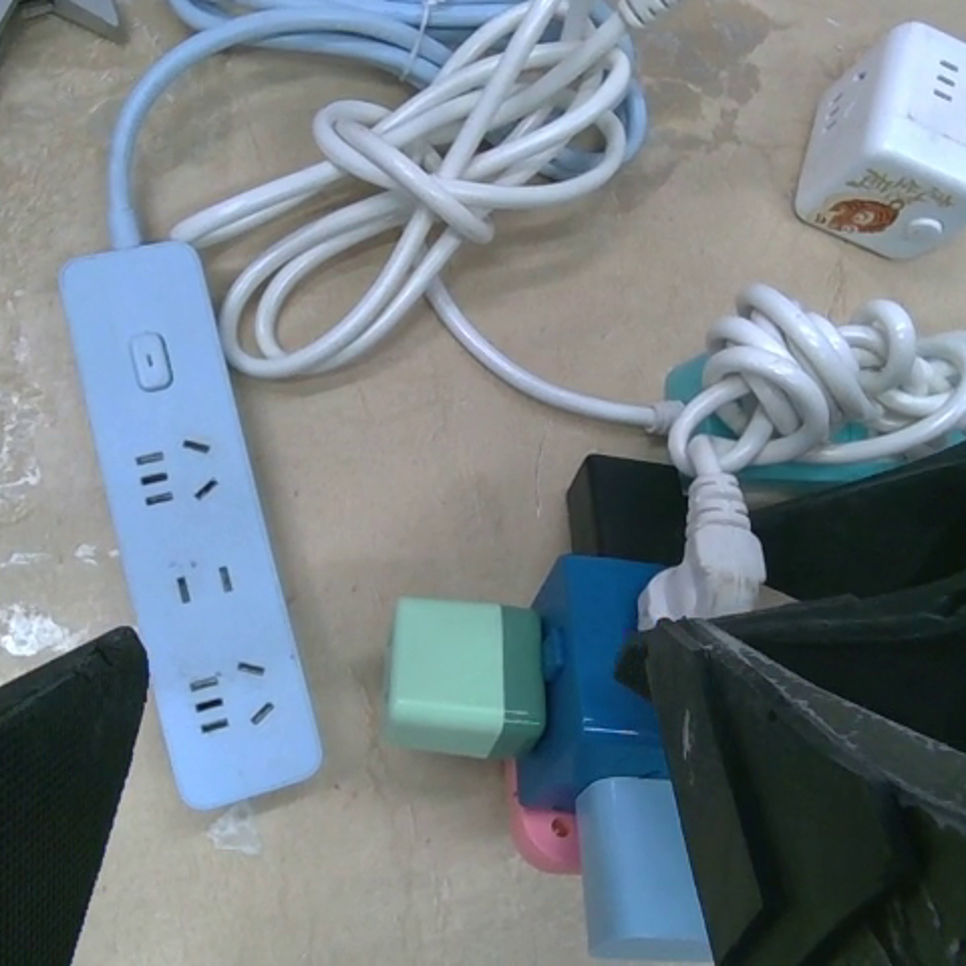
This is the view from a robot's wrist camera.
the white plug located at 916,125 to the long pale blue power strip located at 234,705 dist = 302 mm.
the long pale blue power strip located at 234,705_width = 43 mm.
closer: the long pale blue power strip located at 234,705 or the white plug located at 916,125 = The long pale blue power strip.
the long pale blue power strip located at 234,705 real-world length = 172 mm.
